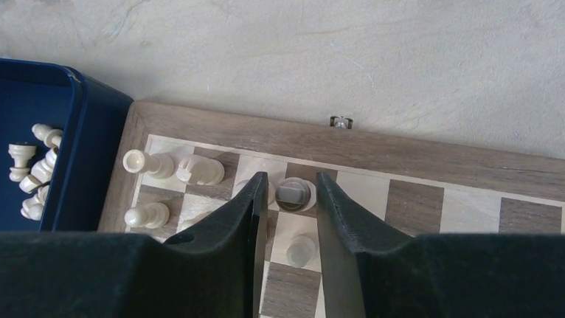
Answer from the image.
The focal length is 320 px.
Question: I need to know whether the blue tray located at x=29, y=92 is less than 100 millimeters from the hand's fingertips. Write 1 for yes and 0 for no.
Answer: 0

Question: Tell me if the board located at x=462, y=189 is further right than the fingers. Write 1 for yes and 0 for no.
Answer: 1

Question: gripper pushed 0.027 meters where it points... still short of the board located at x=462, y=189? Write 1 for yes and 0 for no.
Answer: 0

